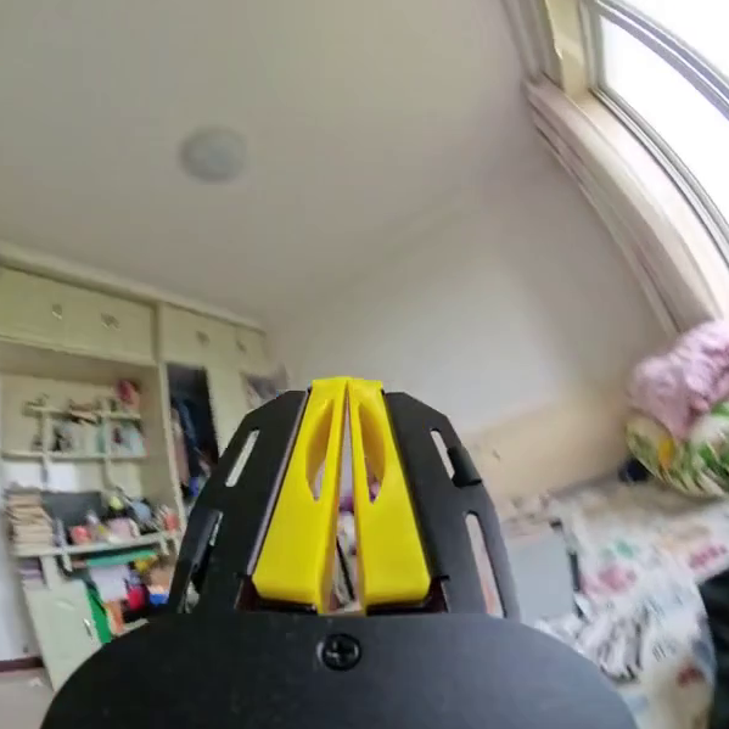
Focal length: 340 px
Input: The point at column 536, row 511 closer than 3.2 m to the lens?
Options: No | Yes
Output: Yes
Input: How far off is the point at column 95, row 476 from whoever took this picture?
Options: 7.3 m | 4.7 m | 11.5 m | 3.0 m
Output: 3.0 m
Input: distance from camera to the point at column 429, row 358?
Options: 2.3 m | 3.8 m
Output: 3.8 m
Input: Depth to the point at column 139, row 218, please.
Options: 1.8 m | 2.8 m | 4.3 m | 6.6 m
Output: 2.8 m
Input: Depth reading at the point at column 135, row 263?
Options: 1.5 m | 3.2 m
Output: 3.2 m
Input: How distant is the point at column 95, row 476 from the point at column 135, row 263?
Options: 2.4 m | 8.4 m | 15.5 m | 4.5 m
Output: 2.4 m
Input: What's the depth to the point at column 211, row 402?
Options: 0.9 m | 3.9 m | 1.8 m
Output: 3.9 m
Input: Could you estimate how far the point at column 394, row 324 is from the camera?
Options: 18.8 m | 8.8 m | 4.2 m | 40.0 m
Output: 4.2 m
